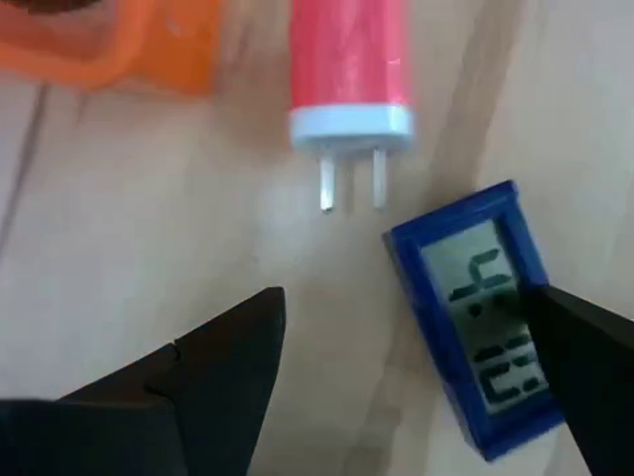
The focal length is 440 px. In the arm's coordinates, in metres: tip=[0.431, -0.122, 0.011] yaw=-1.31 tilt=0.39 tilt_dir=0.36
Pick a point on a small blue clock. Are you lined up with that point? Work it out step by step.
Small blue clock: at (497, 315)
Going straight down, the gripper lands at: (418, 307)
Offset right in the picture: about 0.020 m
Offset up in the picture: about -0.002 m
Picture right, in the arm's axes = (cos(yaw), sin(yaw)) = (cos(-1.31), sin(-1.31)) = (0.258, -0.966)
Picture up, in the arm's axes = (-sin(yaw), cos(yaw)) = (0.966, 0.258)
Move = offset right * picture right + offset up * picture up = 0.020 * (0.258, -0.966) + (-0.002) * (0.966, 0.258) = (0.003, -0.020) m
Target = tip + move = (0.431, -0.122) + (0.003, -0.020) = (0.434, -0.142) m
Distance to move = sqrt(0.003^2 + (-0.020)^2) = 0.02022 m
Lined up (within 0.02 m)? 0.02022 >= 0.02, so no
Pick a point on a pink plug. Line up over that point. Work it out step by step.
Pink plug: at (350, 77)
Going straight down, the gripper lands at: (418, 307)
Offset right in the picture: about -0.017 m
Offset up in the picture: about 0.056 m
Picture right, in the arm's axes = (cos(yaw), sin(yaw)) = (cos(-1.31), sin(-1.31)) = (0.258, -0.966)
Picture up, in the arm's axes = (-sin(yaw), cos(yaw)) = (0.966, 0.258)
Move = offset right * picture right + offset up * picture up = -0.017 * (0.258, -0.966) + 0.056 * (0.966, 0.258) = (0.050, 0.031) m
Target = tip + move = (0.431, -0.122) + (0.050, 0.031) = (0.481, -0.091) m
Distance to move = sqrt(0.050^2 + 0.031^2) = 0.059 m
Lined up before moving (within 0.02 m)? 0.059 >= 0.02, so no
